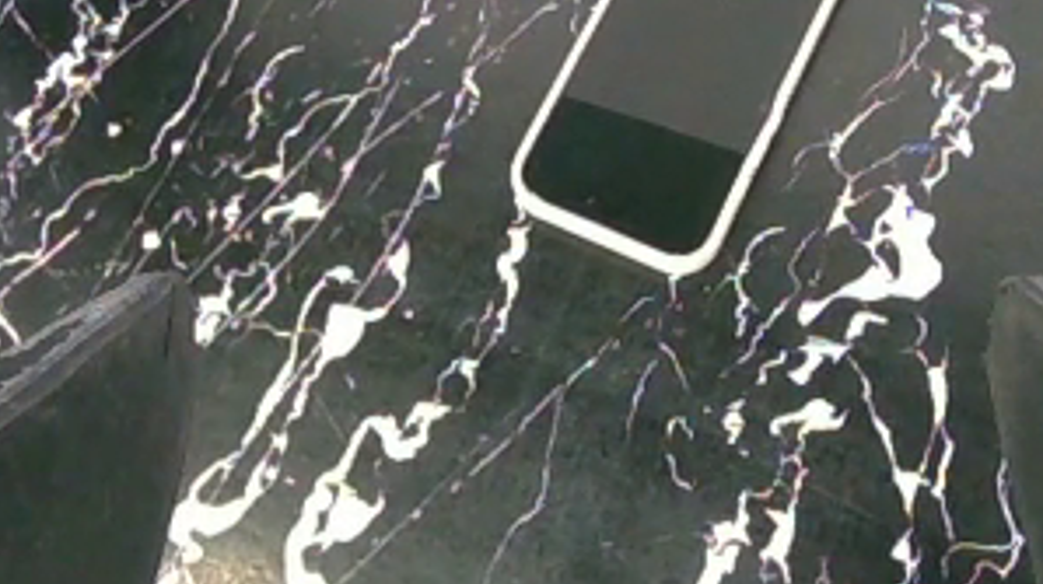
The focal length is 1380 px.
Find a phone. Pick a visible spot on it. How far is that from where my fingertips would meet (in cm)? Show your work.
Where the fingertips would meet: pixel (589, 302), depth: about 14.9 cm
Phone: pixel (656, 124), depth: about 47.2 cm
Forward = object depth - fingertip depth = 47.2 - 14.9 = 32.3 cm
Right of the fingertips: about 1.9 cm
Down from the fingertips: about -1.9 cm
Total distance = sqrt(forward^2 + right^2 + down^2) = sqrt(32.3^2 + 1.9^2 + (-1.9)^2) = 32.4 cm
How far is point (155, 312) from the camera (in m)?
0.14
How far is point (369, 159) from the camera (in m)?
0.49
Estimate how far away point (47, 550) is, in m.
0.11
